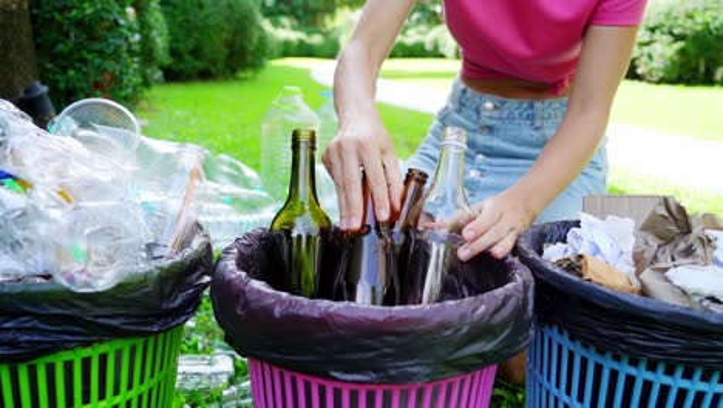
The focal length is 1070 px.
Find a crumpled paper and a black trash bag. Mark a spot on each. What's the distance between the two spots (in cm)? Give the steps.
Crumpled paper: pixel (600, 243), depth ~ 138.4 cm
Black trash bag: pixel (371, 325), depth ~ 107.2 cm
Offset across the image ~ 30.7 cm
Depth offset = 138.4 - 107.2 = 31.2 cm
Straight-line distance = sqrt(offset across the image**2 + depth offset**2) = sqrt(30.7**2 + 31.2**2) = 43.8 cm
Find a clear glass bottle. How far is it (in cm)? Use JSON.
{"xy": [441, 218], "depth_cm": 133.9}
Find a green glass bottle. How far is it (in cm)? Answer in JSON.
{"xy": [302, 221], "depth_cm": 130.6}
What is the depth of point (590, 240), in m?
1.391
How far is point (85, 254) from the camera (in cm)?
118.5
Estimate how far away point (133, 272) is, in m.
1.199
